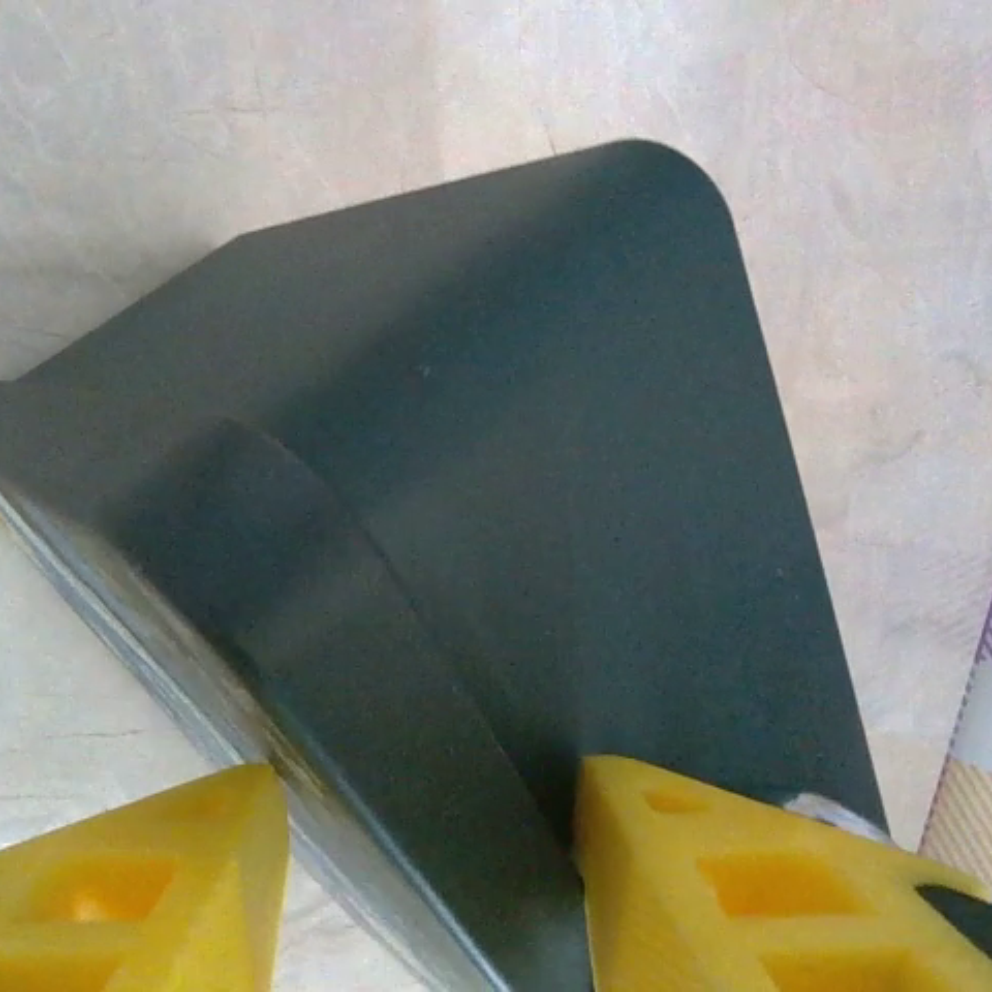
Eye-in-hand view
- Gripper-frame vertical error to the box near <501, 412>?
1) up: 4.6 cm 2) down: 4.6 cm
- 1
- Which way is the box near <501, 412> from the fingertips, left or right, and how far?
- Right: 0.6 cm.
